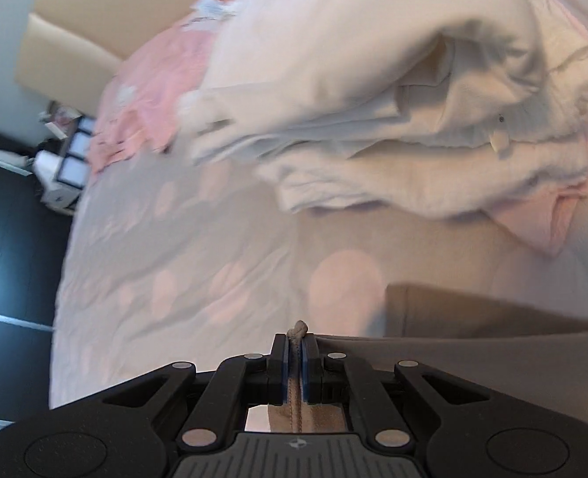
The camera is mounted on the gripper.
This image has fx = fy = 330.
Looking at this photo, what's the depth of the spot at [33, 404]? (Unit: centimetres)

140.5 cm

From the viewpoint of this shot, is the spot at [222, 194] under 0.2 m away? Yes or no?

no

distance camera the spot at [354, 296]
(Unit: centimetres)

23.7 cm

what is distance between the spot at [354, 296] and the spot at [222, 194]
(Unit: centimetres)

22.6 cm

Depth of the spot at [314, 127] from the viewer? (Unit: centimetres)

14.3 cm

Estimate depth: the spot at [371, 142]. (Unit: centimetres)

15.5 cm

